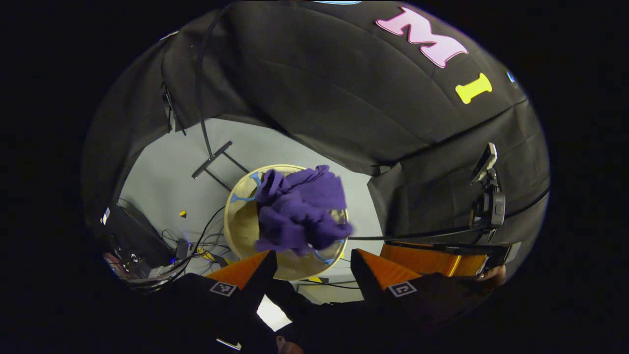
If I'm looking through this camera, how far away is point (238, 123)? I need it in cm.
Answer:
Point (238, 123) is at a depth of 85.0 cm.
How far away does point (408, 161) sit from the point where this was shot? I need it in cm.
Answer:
Seen from the camera, point (408, 161) lies at a depth of 86.9 cm.
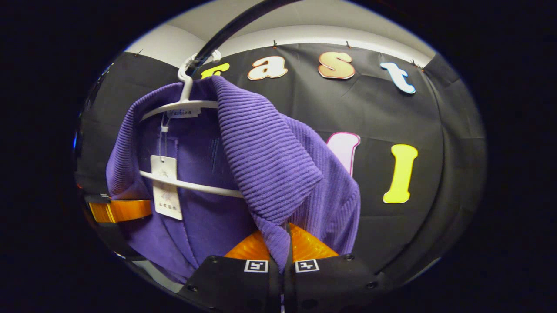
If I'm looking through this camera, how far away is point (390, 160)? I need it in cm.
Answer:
Point (390, 160) is at a depth of 43.5 cm.
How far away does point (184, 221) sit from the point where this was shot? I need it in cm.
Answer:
Seen from the camera, point (184, 221) lies at a depth of 13.3 cm.
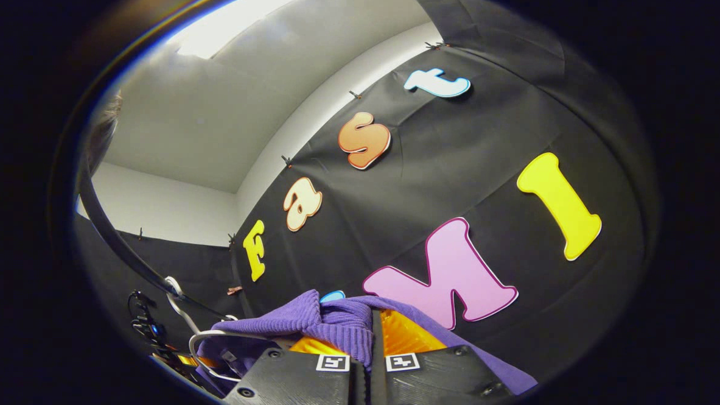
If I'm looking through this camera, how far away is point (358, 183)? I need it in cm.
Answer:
Point (358, 183) is at a depth of 63.3 cm.
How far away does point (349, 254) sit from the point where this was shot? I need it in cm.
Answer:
Seen from the camera, point (349, 254) lies at a depth of 56.6 cm.
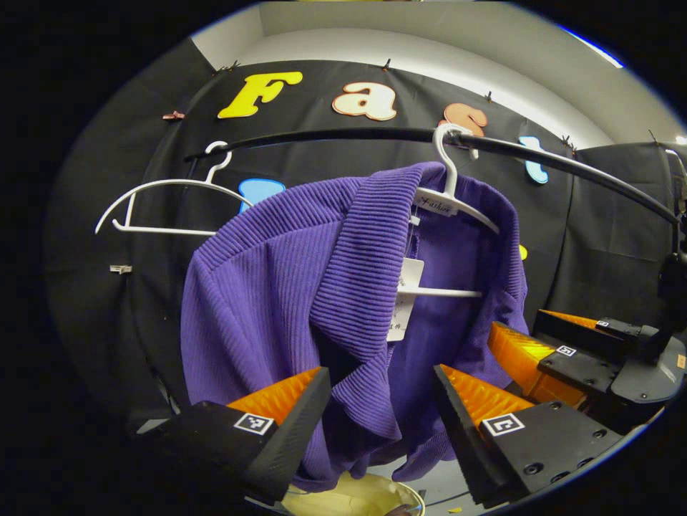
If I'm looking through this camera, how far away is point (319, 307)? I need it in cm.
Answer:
Point (319, 307) is at a depth of 14.9 cm.
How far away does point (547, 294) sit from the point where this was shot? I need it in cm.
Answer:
Seen from the camera, point (547, 294) lies at a depth of 64.9 cm.
